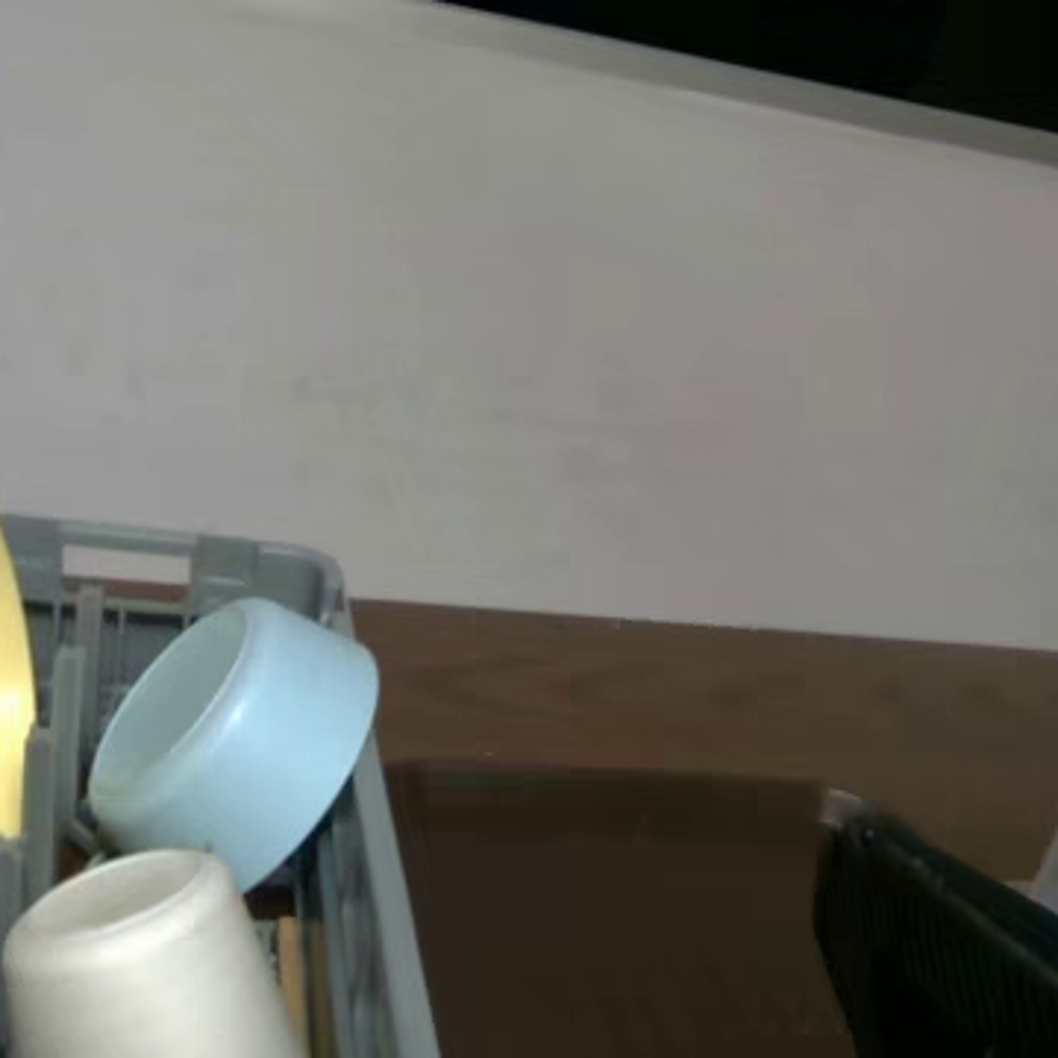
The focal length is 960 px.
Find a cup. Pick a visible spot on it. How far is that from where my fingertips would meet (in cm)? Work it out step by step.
Where the fingertips would meet: pixel (379, 869), depth ≈ 9.5 cm
Cup: pixel (136, 968), depth ≈ 21.4 cm
Ahead = object depth − fingertip depth = 21.4 − 9.5 = 11.9 cm
Right of the fingertips ≈ -5.6 cm
Down from the fingertips ≈ 6.5 cm
Distance = √(ahead² + right² + down²) = √(11.9² + (-5.6)² + 6.5²) = 14.7 cm
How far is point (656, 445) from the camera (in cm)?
65.7
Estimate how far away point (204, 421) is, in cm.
60.1
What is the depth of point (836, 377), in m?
0.661
